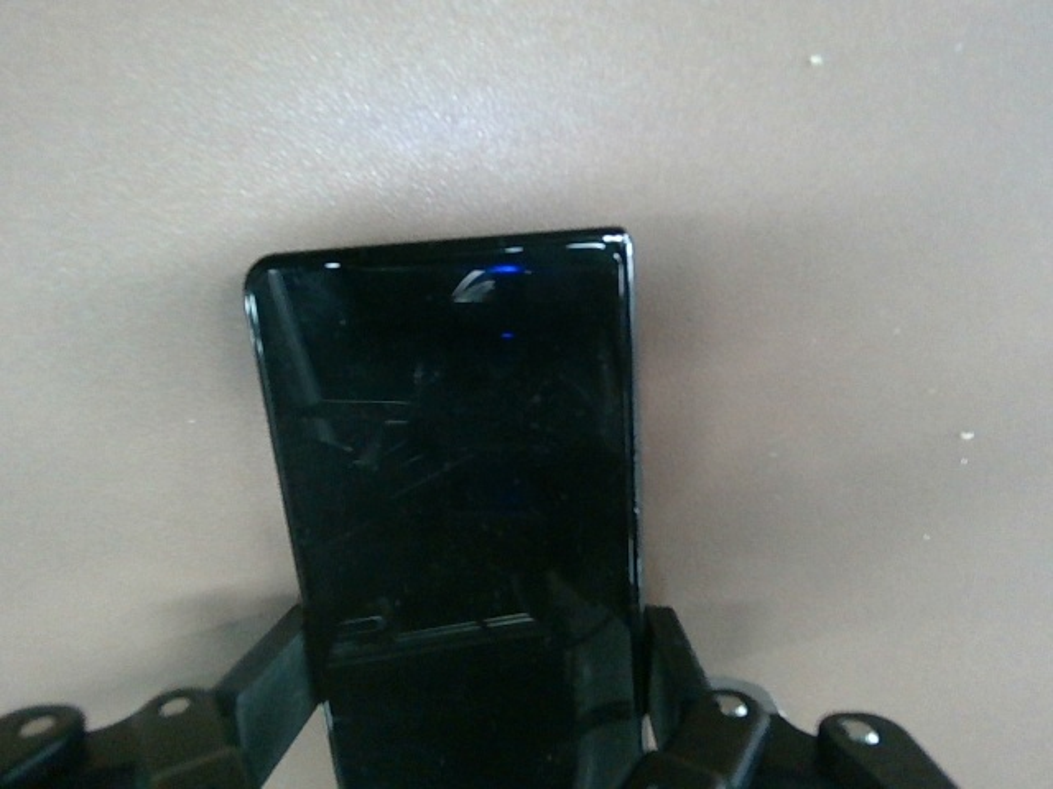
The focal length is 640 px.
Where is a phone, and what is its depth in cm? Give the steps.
Location: (448, 378)
Edge pixels: (286, 517), (636, 507)
Size in pixels = sqrt((636 - 286)**2 + (517 - 507)**2) = 350 px
Real size ~ 6.6 cm
Depth = focal length * real size / size in pixels = 640 * 6.6 / 350 = 12.1 cm
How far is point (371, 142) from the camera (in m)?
0.116
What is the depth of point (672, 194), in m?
0.121
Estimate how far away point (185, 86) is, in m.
0.112
